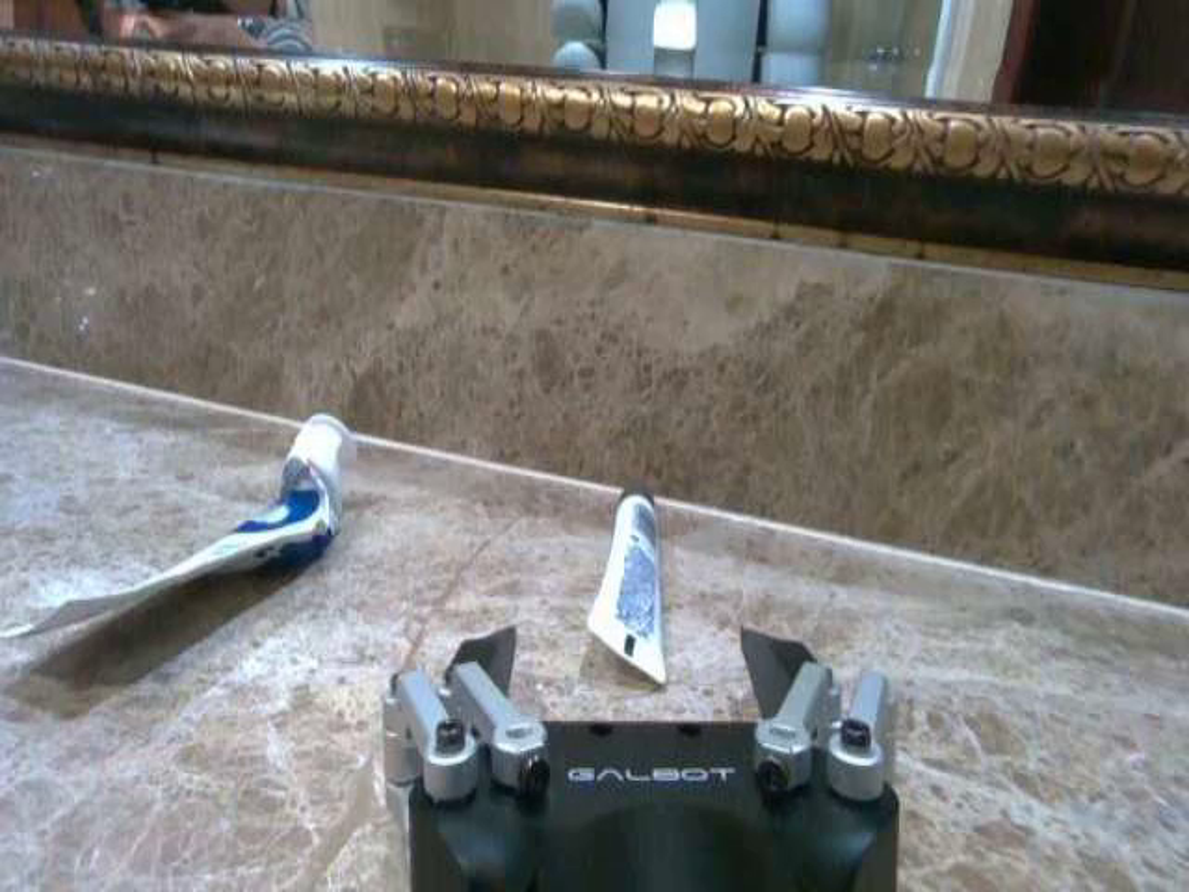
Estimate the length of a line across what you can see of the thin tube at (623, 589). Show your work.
Physical size ≈ 2.8 cm
Edge pixels: (599, 590), (660, 588)
Size in pixels = √((660 - 599)² + (590 - 588)²) = 61 px
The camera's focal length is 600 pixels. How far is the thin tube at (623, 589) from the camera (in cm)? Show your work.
Depth = focal length × physical size / size in pixels = 600 × 2.8 / 61 = 27.5 cm
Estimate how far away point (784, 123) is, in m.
0.310
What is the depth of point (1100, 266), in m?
0.302
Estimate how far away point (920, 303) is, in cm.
32.2
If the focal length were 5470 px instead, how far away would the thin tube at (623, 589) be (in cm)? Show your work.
Depth = focal length × physical size / size in pixels = 5470 × 2.8 / 61 = 251.1 cm
